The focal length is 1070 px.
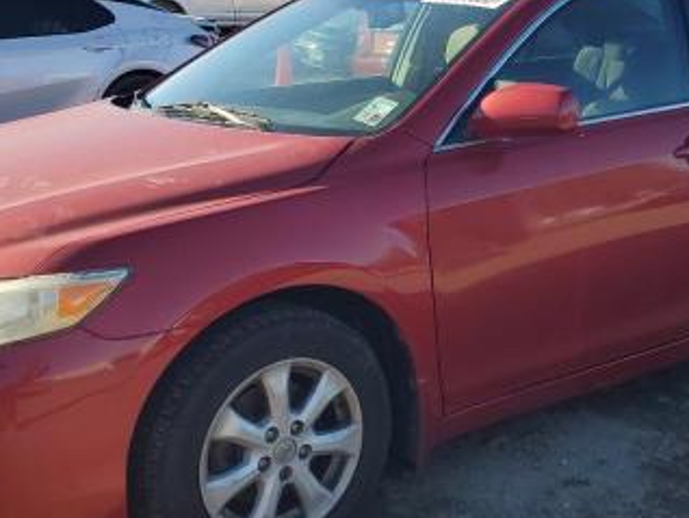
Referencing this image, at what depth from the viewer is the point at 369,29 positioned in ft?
12.3

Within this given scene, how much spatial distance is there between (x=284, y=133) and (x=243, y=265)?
2.19 feet

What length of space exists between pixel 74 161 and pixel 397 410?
1.20 m

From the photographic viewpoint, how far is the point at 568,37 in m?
3.50

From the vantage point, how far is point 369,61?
11.7 ft

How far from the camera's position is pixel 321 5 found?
4130 mm

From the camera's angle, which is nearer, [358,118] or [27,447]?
[27,447]

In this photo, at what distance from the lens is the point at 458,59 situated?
3.27 metres

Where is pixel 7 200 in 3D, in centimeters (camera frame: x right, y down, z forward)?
(-90, -16, 290)

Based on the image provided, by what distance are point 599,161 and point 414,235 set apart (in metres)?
0.76

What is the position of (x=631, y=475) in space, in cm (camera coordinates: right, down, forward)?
(95, 71, 348)

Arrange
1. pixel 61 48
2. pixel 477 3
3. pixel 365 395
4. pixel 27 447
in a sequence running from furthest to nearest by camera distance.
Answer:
pixel 61 48
pixel 477 3
pixel 365 395
pixel 27 447

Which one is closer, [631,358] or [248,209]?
[248,209]

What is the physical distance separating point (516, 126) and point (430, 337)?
2.14 feet

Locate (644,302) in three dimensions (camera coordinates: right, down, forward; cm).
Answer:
(101, 15, 355)

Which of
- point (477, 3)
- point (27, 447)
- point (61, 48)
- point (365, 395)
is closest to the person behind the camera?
point (27, 447)

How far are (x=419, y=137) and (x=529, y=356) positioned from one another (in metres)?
0.78

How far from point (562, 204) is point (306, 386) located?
0.99m

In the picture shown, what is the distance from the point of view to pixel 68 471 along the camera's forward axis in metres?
2.53

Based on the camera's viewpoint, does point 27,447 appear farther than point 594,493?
No

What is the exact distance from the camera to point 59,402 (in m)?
2.48

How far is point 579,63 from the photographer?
3507 mm

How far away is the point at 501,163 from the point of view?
3171 mm
